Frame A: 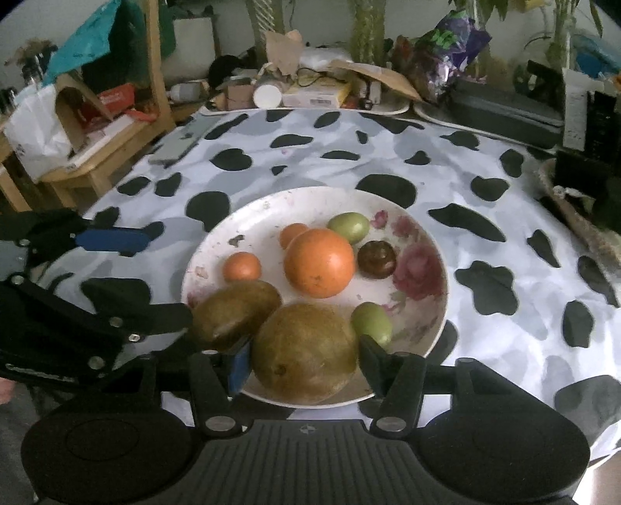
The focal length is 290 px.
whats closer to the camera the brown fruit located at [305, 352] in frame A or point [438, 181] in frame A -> Of point [438, 181] in frame A and the brown fruit located at [305, 352] in frame A, the one nearer the lens is the brown fruit located at [305, 352] in frame A.
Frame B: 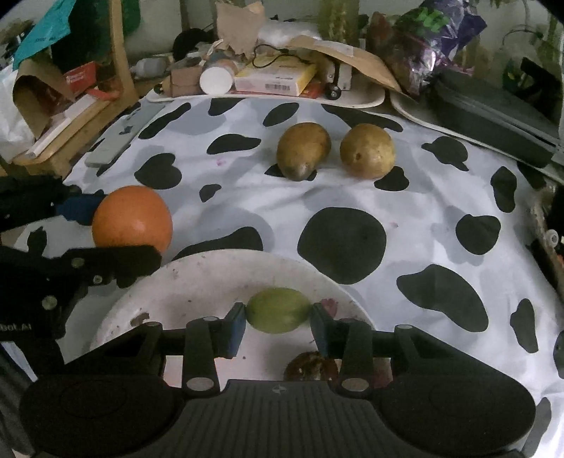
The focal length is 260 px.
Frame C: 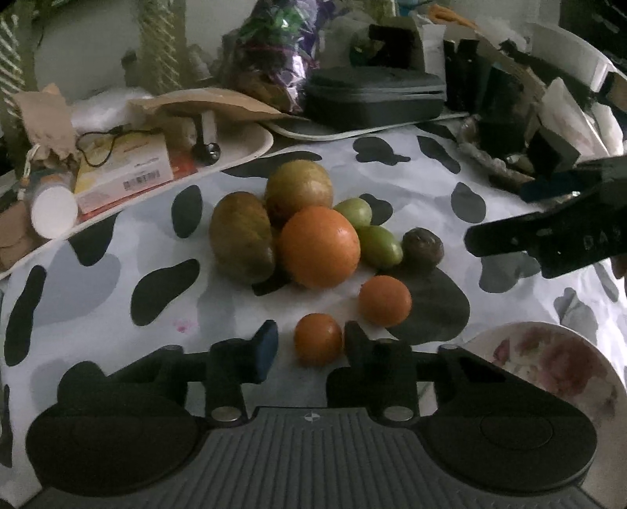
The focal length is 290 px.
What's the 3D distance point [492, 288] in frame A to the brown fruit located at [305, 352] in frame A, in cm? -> The brown fruit located at [305, 352] in frame A lies at a distance from point [492, 288] in frame A of about 18.8cm.
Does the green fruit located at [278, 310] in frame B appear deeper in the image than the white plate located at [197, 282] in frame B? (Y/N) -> N
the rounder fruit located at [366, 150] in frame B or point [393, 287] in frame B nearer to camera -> Comparing how far the rounder fruit located at [366, 150] in frame B and point [393, 287] in frame B are from the camera, the nearer is point [393, 287] in frame B.
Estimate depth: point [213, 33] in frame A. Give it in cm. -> The estimated depth of point [213, 33] in frame A from the camera is 79.8cm.
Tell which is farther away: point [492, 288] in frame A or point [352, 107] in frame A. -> Of point [492, 288] in frame A and point [352, 107] in frame A, the camera is farther from point [352, 107] in frame A.
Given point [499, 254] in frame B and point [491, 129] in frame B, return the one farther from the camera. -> Between point [499, 254] in frame B and point [491, 129] in frame B, the greater distance from the camera belongs to point [491, 129] in frame B.
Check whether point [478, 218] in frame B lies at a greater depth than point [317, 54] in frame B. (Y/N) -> N
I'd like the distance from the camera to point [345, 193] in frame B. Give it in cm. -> The distance between the lens and point [345, 193] in frame B is 24.0cm.
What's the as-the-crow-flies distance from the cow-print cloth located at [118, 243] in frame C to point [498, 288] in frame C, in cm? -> Going straight from the cow-print cloth located at [118, 243] in frame C to point [498, 288] in frame C covers 29.9cm.
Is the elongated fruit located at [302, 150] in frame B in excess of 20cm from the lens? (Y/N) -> Y
